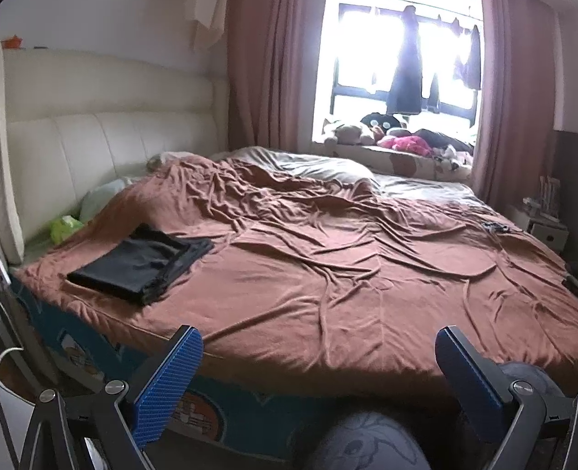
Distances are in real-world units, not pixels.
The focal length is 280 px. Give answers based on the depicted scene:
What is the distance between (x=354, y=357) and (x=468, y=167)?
1860 mm

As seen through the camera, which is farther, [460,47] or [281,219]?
[460,47]

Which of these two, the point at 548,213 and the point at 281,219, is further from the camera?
the point at 548,213

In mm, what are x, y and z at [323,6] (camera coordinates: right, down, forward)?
(192, -1608, 1463)

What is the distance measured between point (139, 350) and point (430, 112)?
2.56m

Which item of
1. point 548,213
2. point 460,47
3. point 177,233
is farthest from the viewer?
point 460,47

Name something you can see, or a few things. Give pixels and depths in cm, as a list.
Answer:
- folded black garment (141, 264): 55.9 cm
- brown bedspread (337, 284): 54.2 cm

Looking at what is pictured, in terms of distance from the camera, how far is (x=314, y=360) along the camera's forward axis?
1.132ft

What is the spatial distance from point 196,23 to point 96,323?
1.74 m

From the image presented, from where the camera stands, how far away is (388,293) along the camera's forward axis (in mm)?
515

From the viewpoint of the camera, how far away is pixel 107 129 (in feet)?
2.81

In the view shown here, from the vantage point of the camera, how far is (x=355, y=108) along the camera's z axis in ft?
7.80

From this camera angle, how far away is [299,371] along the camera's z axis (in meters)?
0.33

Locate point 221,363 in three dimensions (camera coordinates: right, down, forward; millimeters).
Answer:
(-94, 172, 343)

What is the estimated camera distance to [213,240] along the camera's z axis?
0.72 m

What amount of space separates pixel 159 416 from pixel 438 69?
2.59m

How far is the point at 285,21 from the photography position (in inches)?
58.55

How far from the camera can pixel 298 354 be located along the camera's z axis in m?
0.35
